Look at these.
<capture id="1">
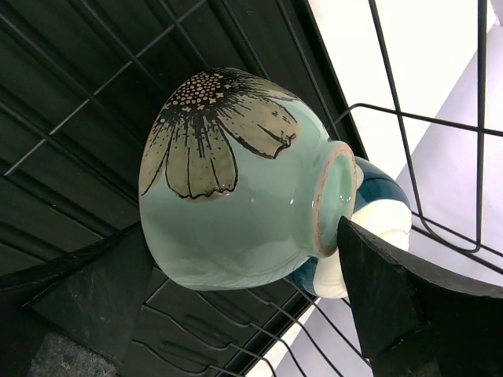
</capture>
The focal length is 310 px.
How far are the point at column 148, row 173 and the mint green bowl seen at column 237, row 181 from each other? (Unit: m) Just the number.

0.035

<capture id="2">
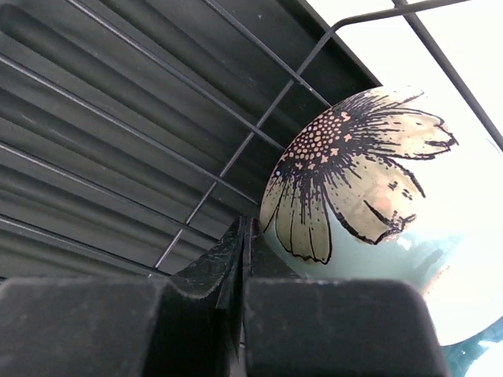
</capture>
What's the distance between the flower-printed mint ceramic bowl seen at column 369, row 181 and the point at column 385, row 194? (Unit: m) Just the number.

0.007

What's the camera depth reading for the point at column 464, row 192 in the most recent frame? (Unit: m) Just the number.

0.100

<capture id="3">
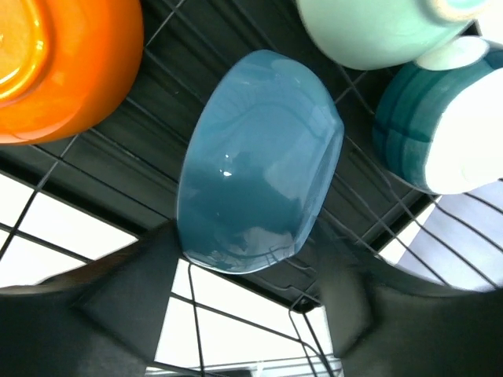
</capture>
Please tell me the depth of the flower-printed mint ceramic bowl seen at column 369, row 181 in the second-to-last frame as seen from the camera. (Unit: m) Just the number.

0.107

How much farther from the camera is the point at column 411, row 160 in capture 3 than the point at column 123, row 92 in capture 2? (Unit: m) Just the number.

0.080

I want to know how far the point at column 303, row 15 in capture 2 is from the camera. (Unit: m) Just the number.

0.136

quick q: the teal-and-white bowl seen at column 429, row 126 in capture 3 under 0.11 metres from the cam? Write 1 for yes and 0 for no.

0

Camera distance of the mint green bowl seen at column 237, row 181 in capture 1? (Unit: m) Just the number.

0.104

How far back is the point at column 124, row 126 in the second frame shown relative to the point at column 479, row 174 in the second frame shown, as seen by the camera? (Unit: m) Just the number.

0.030

